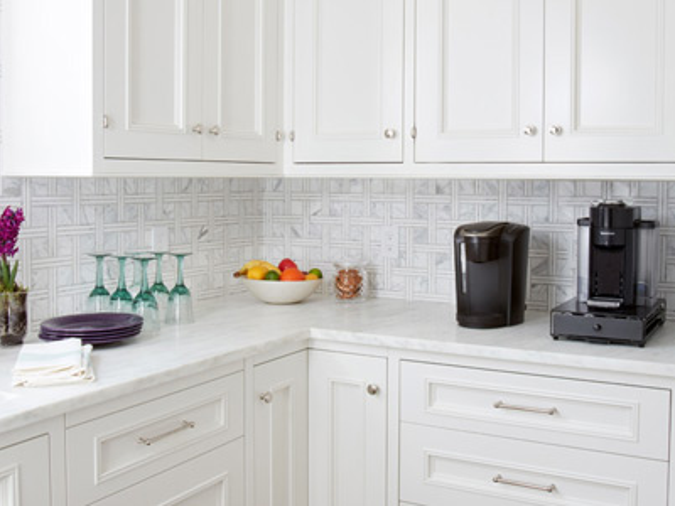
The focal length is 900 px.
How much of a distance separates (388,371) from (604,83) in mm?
989

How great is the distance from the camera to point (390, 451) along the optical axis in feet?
8.43

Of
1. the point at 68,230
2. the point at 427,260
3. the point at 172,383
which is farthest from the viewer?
the point at 427,260

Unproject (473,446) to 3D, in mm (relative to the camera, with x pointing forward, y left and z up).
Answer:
(2438, -371, -526)

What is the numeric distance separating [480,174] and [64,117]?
3.72 ft

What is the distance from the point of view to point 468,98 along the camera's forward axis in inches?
102

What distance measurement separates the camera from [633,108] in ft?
7.63

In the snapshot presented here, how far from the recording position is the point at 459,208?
121 inches

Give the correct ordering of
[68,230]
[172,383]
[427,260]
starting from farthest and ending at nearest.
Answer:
[427,260], [68,230], [172,383]

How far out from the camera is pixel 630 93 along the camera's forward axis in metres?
2.33

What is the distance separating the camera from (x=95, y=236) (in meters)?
2.75

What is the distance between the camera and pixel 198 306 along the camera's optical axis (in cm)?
311

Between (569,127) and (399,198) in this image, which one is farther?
(399,198)

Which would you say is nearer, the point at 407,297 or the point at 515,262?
the point at 515,262

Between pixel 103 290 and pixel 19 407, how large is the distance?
0.81m

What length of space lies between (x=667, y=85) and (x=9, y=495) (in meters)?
1.78

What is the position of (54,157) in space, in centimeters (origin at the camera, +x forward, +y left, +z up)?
(234, 71, 24)

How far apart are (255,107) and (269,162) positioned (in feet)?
0.60

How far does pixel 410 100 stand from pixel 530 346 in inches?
32.9

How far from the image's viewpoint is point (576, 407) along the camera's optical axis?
2.29 metres

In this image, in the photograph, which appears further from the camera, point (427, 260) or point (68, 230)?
point (427, 260)

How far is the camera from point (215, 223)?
325 cm

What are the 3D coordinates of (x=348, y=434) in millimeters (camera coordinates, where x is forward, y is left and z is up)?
(2648, -34, -531)
